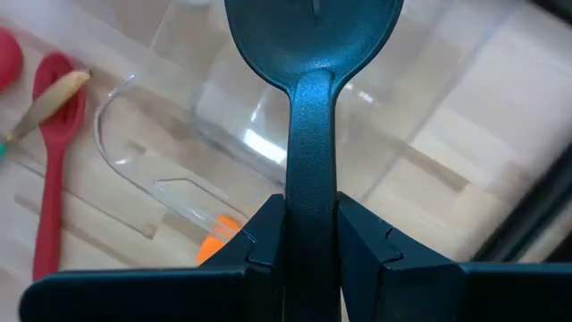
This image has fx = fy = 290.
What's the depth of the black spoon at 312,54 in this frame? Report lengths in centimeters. Roughly 11.2 cm.
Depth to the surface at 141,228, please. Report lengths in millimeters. It's roughly 306 mm from the lens.
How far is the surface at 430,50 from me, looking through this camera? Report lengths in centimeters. About 24.1 cm from the camera.
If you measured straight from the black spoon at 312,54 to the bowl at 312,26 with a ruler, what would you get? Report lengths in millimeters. Around 11 mm.
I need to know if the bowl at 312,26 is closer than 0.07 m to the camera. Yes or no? No
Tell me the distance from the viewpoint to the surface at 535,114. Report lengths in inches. Looks like 9.5 in.
